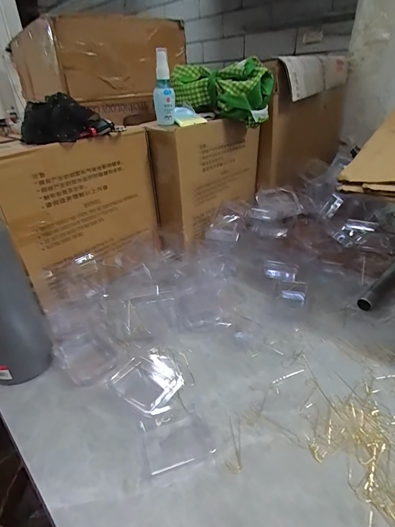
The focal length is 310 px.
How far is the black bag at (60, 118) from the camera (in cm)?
48.1
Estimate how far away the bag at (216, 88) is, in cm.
64.0
